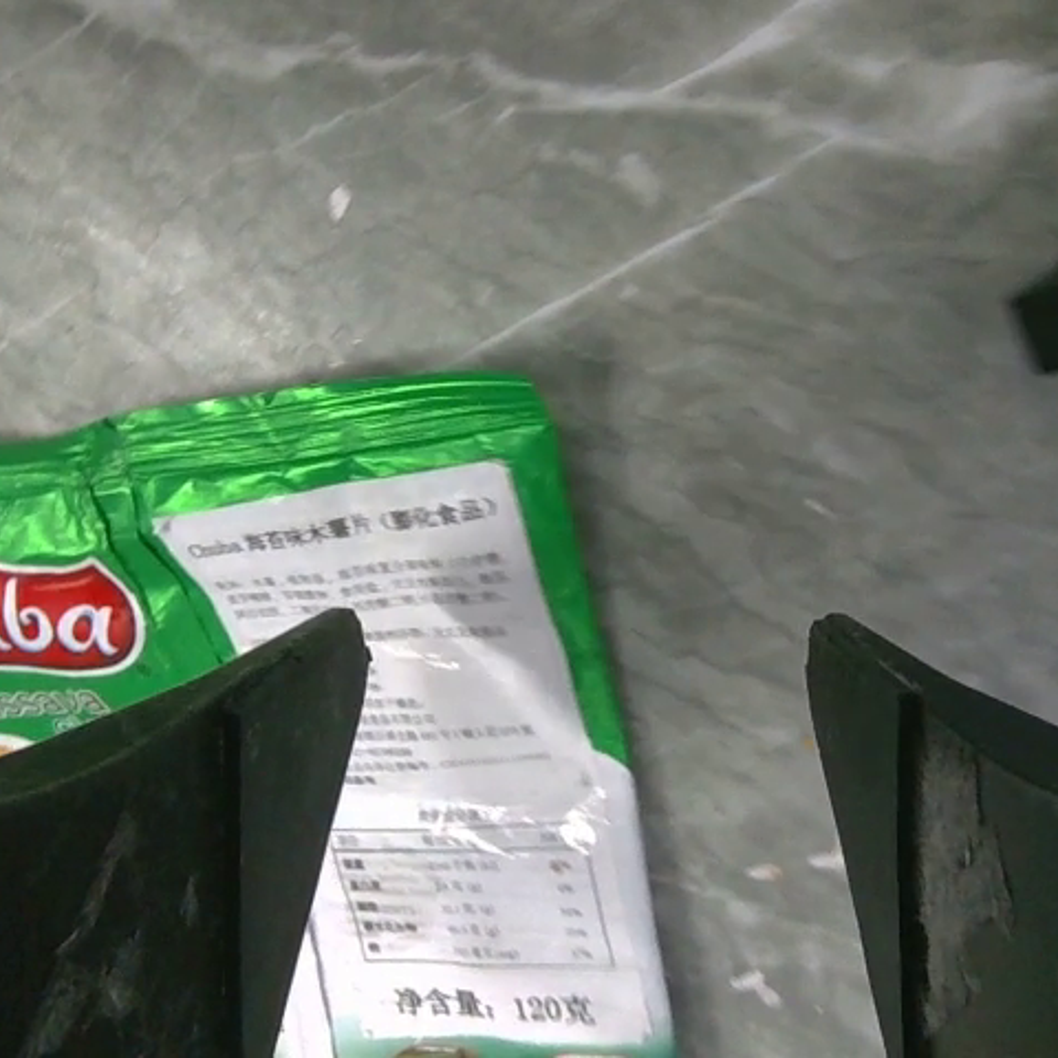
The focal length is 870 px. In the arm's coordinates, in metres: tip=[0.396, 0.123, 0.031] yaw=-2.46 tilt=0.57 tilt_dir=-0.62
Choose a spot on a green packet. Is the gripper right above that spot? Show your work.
Green packet: at (89, 567)
Going straight down, the gripper lands at: (622, 571)
Error right in the image ≈ -0.107 m
Error up in the image ≈ -0.001 m
Image right, in the arm's axes = (cos(yaw), sin(yaw)) = (cos(-2.46), sin(-2.46)) = (-0.777, -0.630)
Image up, in the arm's axes = (-sin(yaw), cos(yaw)) = (0.630, -0.777)
Move = error right * image right + error up * image up = -0.107 * (-0.777, -0.630) + (-0.001) * (0.630, -0.777) = (0.083, 0.068) m
Goal = tip + move = (0.396, 0.123) + (0.083, 0.068) = (0.479, 0.191) m
Length of the move = sqrt(0.083^2 + 0.068^2) = 0.107 m
Lined up (within 0.02 m)? 0.107 >= 0.02, so no
